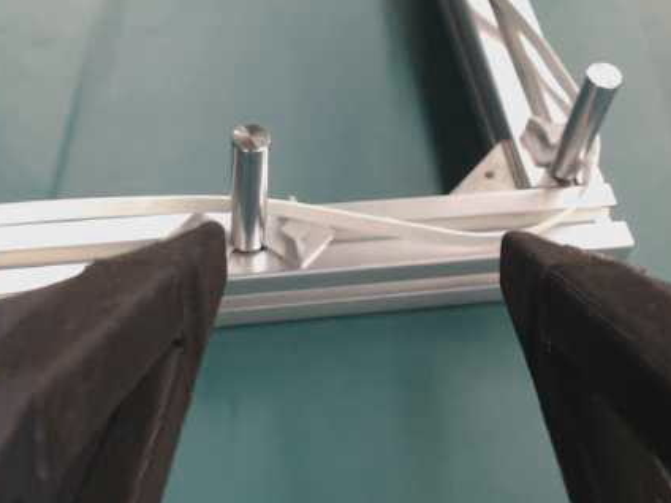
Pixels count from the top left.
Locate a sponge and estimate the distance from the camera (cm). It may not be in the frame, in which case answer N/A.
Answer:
N/A
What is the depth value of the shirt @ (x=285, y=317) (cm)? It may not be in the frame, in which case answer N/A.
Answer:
N/A
